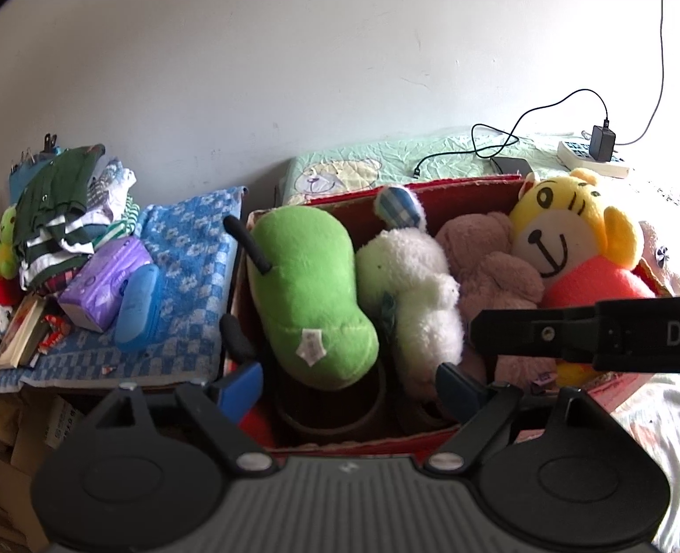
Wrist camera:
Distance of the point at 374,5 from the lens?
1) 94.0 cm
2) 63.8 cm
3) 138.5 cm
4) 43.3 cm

4) 43.3 cm

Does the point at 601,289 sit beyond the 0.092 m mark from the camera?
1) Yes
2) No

1) Yes

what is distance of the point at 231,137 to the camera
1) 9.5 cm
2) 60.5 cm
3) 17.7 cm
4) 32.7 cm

2) 60.5 cm

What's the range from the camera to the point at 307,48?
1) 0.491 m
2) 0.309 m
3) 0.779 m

1) 0.491 m

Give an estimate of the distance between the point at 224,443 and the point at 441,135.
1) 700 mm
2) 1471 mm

1) 700 mm

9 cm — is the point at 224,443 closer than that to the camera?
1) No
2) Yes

2) Yes

